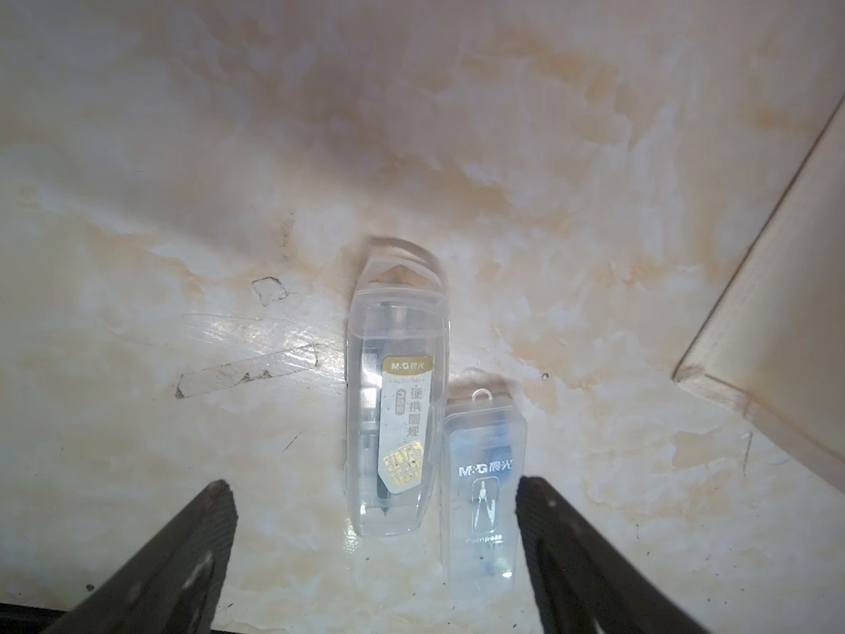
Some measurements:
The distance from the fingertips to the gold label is 67 mm.
